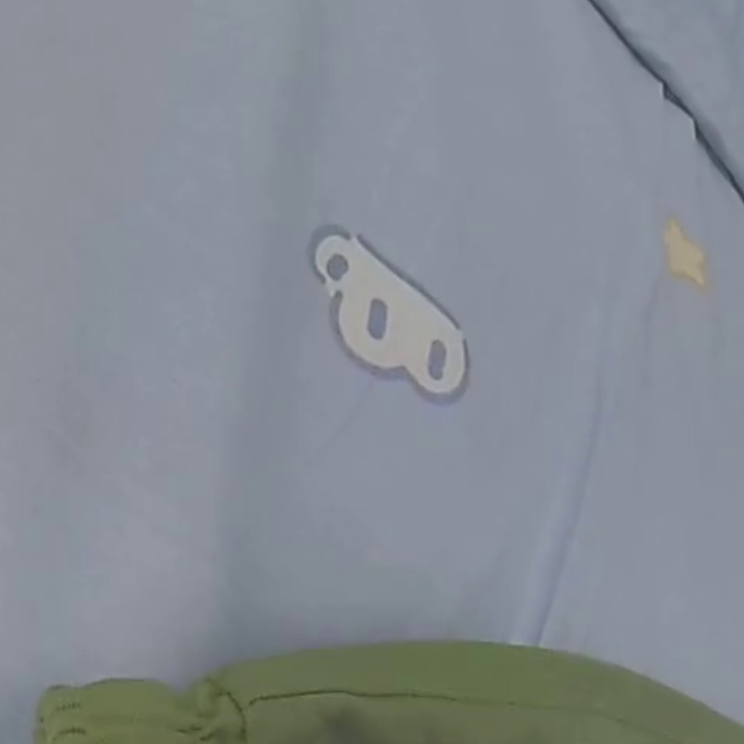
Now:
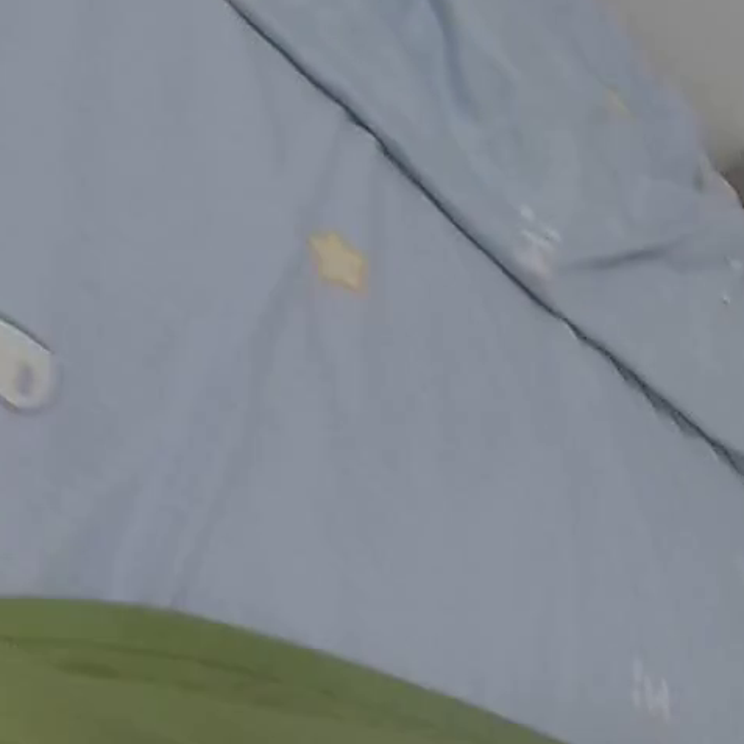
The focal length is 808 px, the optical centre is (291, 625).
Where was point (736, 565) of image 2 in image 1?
out of view
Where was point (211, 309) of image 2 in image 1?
[591, 296]
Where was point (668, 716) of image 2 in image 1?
out of view
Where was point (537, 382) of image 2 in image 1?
out of view
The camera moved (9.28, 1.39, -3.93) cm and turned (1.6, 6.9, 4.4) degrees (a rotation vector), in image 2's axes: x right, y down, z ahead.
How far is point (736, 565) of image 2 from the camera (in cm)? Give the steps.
Match in image 1: out of view, so can't triangulate
Depth ≈ 61.1 cm
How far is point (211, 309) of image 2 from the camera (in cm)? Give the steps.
Match in image 1: (591, 296)
Lens distortion: too large to triangulate
Depth ≈ 30.3 cm
